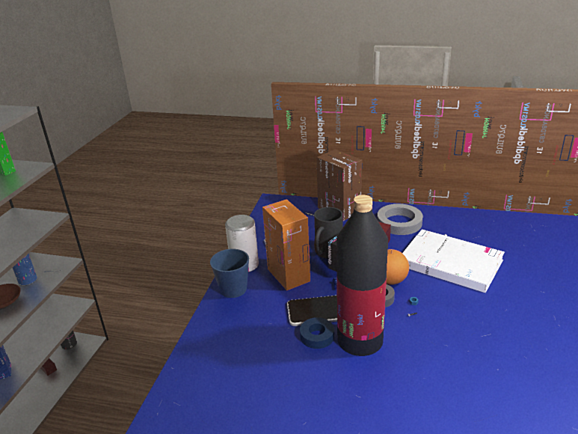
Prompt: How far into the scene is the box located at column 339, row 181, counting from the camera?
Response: The range from the camera to the box located at column 339, row 181 is 1.38 m.

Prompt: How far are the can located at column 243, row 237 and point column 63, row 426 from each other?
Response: The segment joining the can located at column 243, row 237 and point column 63, row 426 has a length of 1.28 m.

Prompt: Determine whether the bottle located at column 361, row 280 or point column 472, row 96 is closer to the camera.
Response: When the bottle located at column 361, row 280 and point column 472, row 96 are compared by distance to the camera, the closer is the bottle located at column 361, row 280.

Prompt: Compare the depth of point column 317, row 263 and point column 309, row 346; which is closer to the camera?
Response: Between point column 317, row 263 and point column 309, row 346, the one closer to the camera is point column 309, row 346.

